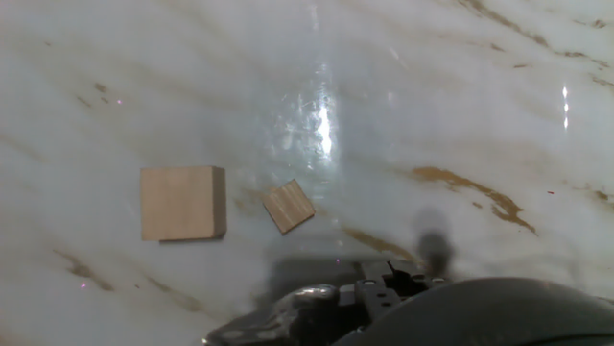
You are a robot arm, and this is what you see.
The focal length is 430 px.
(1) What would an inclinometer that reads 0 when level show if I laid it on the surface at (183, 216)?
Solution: 1 deg
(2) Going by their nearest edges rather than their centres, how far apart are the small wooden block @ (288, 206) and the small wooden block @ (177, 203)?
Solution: 28 millimetres
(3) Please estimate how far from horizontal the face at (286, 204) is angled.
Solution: 5 deg
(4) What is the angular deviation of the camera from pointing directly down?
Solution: 3 deg
